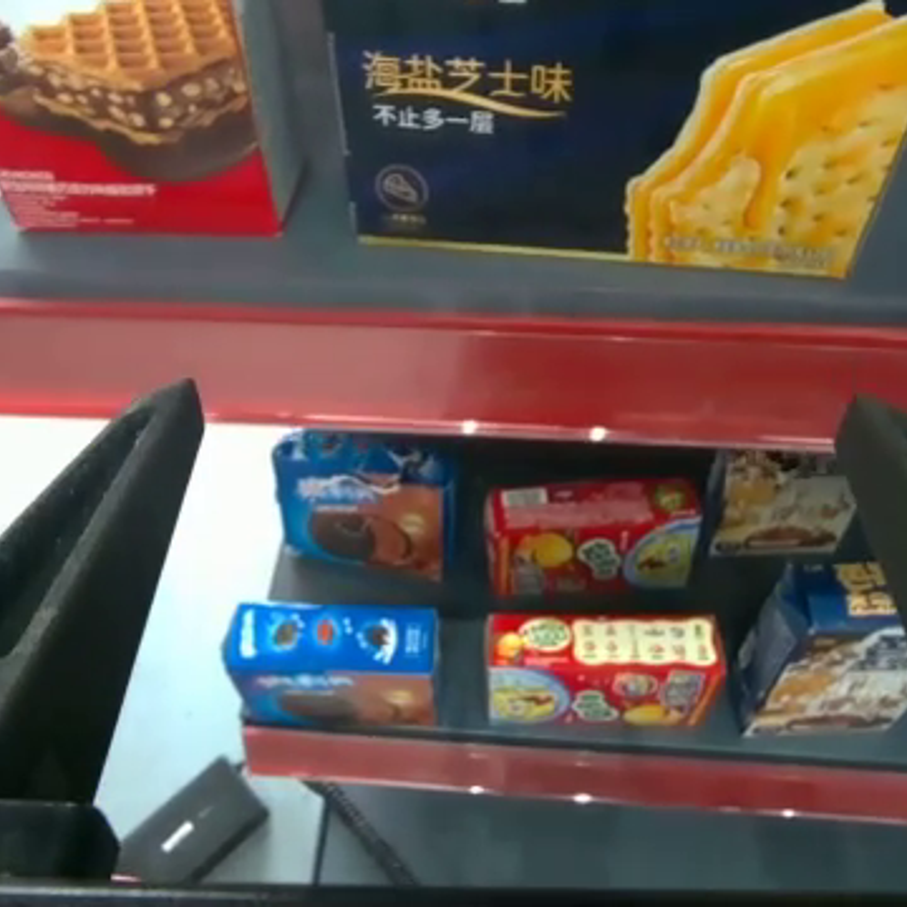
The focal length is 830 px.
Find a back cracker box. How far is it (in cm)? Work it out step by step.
Pixel: (631, 129)
Edge pixels: (346, 138), (903, 138)
Span in the image = 903 − 346 = 557 px
Actual span ≈ 15.3 cm
Distance = focal length × actual span ÷ span in the image = 830 × 15.3 ÷ 557 = 22.8 cm
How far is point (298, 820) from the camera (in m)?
0.964
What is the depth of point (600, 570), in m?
0.603
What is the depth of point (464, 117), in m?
0.232
